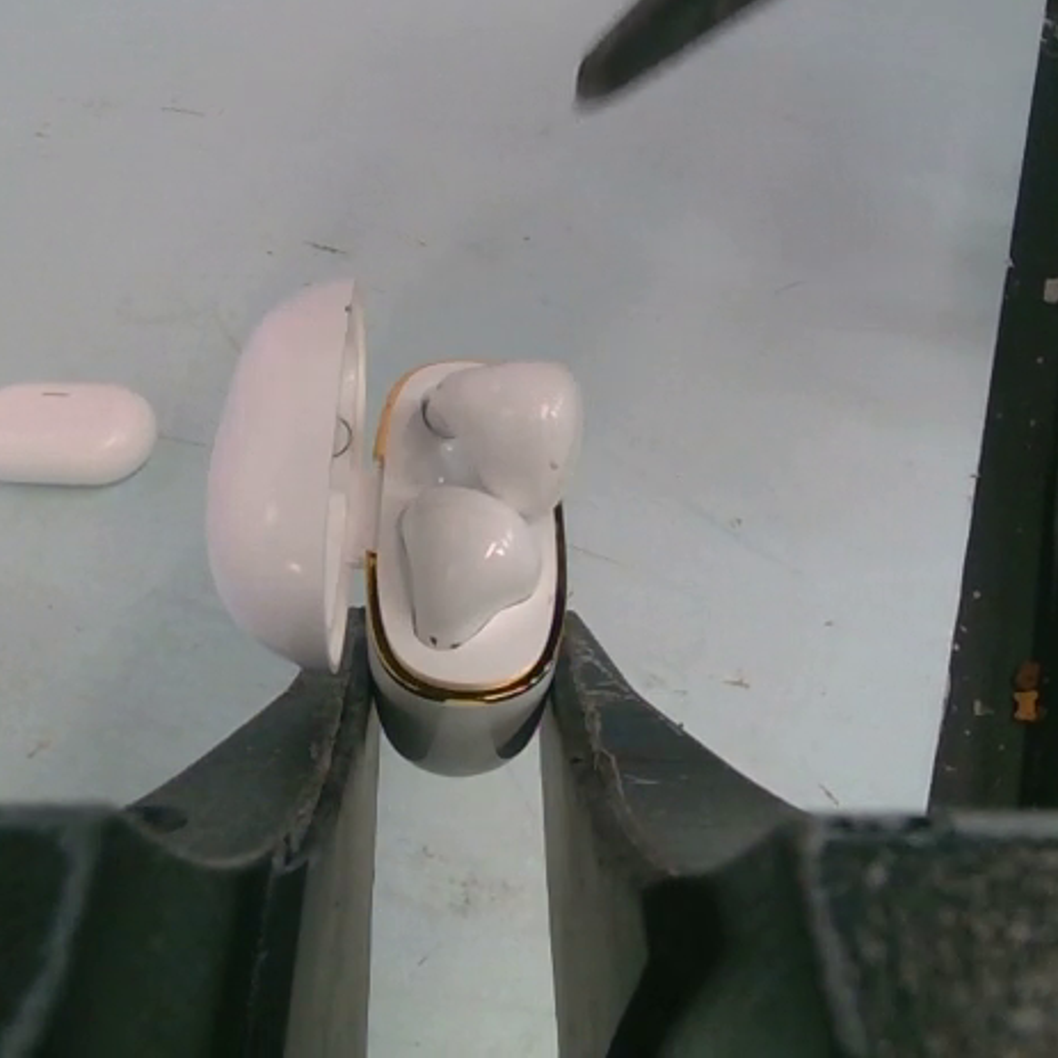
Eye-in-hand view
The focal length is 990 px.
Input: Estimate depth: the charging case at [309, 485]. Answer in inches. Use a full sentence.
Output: Along the camera's viewing axis, the charging case at [309, 485] is 4 inches out.
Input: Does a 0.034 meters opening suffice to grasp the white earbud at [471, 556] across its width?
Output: Yep.
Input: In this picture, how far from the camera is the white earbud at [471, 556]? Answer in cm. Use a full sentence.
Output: The estimated depth of the white earbud at [471, 556] from the camera is 11 centimeters.
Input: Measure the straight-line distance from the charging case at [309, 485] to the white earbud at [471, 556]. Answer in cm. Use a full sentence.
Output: Measured point to point, the charging case at [309, 485] and the white earbud at [471, 556] are 2 centimeters apart.
